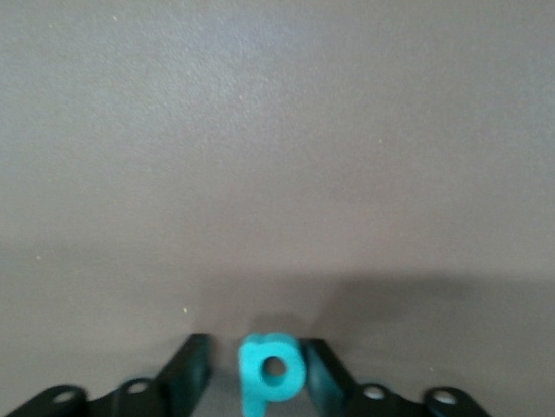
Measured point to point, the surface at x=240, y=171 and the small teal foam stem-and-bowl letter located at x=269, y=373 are 8.0 cm apart.
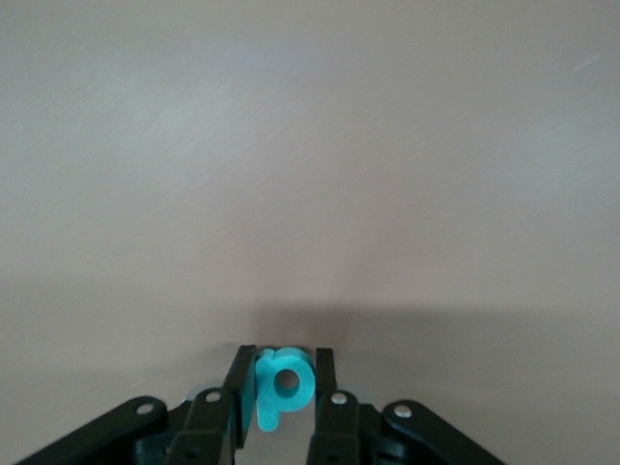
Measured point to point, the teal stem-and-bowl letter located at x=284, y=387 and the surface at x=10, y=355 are 12.5 cm apart.
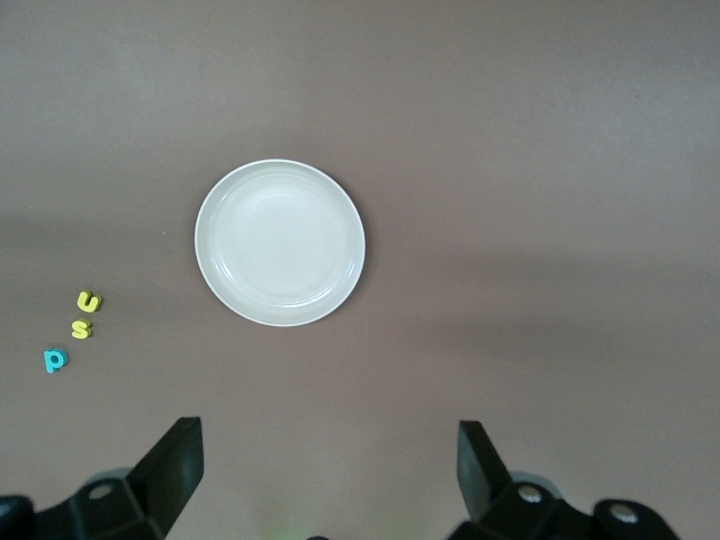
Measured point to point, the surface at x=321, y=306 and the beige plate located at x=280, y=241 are 9.4 cm apart.
